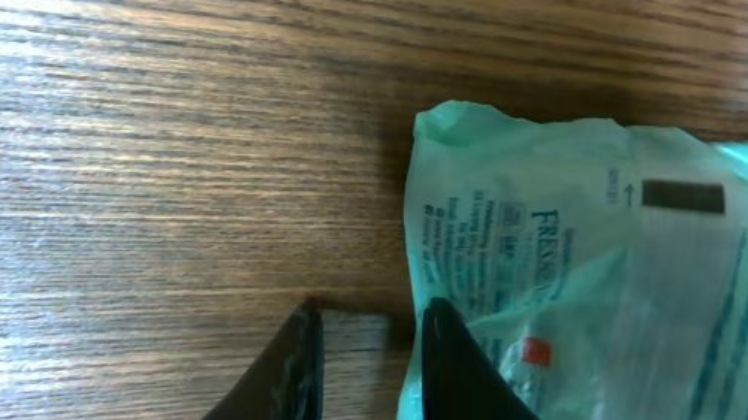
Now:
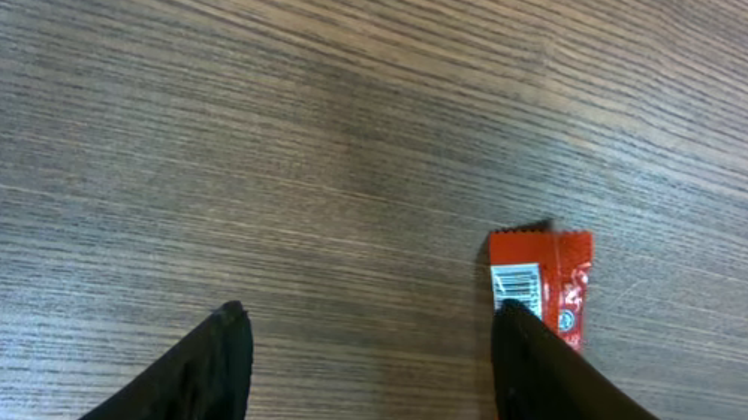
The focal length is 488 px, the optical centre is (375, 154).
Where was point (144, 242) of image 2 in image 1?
out of view
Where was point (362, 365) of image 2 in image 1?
out of view
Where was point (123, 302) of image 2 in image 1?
out of view
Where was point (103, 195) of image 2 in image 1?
out of view
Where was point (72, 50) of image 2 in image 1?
out of view
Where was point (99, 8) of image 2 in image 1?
out of view
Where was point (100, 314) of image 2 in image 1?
out of view
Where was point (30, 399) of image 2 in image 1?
out of view
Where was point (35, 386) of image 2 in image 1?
out of view
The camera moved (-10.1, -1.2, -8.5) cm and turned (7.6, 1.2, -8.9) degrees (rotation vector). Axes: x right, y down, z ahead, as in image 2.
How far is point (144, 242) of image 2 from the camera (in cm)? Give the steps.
Same point in image 1: out of view, so can't triangulate
Depth by eye ≈ 13.5 cm
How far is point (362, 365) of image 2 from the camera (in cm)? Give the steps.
Same point in image 1: out of view, so can't triangulate
Depth by eye ≈ 15.8 cm
